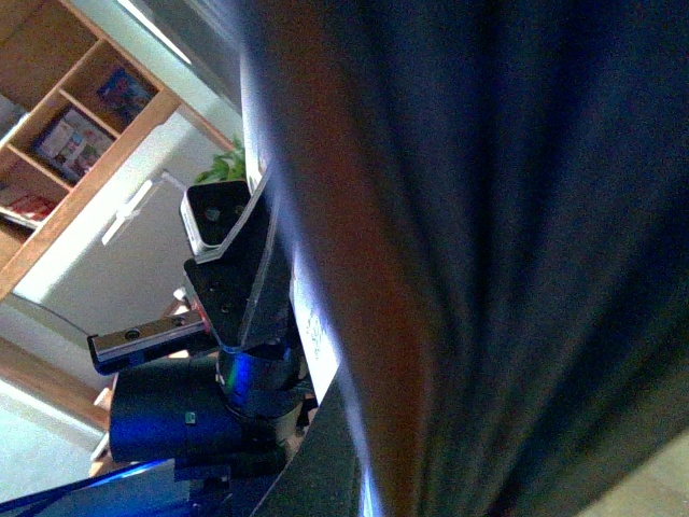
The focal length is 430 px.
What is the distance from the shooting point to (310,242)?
7.6 cm

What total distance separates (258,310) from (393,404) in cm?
10.2

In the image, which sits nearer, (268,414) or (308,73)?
(308,73)

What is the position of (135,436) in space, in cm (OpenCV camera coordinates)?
(-11.2, 9.2, 22.7)

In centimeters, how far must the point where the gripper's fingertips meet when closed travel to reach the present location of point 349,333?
2.8

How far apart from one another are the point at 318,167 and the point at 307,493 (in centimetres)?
5.1

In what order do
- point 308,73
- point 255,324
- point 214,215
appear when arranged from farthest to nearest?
point 214,215 > point 255,324 > point 308,73

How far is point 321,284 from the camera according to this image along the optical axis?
7.6cm

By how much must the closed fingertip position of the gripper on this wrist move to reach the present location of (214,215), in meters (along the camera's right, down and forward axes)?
(-0.074, -0.047, 0.116)

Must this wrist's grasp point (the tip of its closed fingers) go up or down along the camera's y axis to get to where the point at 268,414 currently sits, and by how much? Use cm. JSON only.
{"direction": "down", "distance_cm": 6.1}

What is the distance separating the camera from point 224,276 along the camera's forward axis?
0.597 feet

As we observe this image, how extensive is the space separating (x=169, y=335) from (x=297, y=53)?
18.7 centimetres

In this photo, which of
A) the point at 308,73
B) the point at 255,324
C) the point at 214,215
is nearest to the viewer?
the point at 308,73

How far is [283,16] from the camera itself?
6.7 centimetres

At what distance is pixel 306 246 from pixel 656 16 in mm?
67

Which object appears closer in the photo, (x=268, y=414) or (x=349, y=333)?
(x=349, y=333)

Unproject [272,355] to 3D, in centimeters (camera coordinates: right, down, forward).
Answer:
(-3.5, 4.5, 20.9)

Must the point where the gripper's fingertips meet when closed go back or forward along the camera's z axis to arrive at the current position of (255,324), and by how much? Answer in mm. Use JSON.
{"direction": "forward", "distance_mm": 73}

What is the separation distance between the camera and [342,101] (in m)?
0.071

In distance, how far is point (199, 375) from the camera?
238 millimetres

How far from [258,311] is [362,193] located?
0.104 meters

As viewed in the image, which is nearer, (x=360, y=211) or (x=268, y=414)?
(x=360, y=211)

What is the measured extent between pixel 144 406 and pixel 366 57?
0.729ft

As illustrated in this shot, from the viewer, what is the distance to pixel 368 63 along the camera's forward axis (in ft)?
0.229

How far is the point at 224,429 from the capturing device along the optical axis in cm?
23.7

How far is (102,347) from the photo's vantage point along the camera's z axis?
20.8 centimetres

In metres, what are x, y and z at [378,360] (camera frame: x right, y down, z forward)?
(0.006, 0.017, 0.074)
